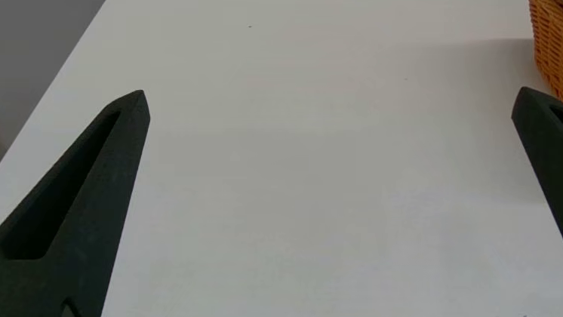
What's the distance from my viewpoint to the spot at pixel (321,245)?
Answer:
around 12.8 inches
So how far away from us is the spot at pixel (83,158) in this picture?
Answer:
around 3.9 inches
How far is the spot at pixel (381,248) from me, looking through this camera?
Answer:
around 12.7 inches
In this picture, how far from the camera is the spot at pixel (201,296)?
Answer:
around 12.0 inches
In this image, is the spot at pixel (334,62) over 10 inches away from the camera?
Answer:
yes
If I'm looking through this camera, how far away is the spot at pixel (14,107)?
Answer:
around 36.2 inches
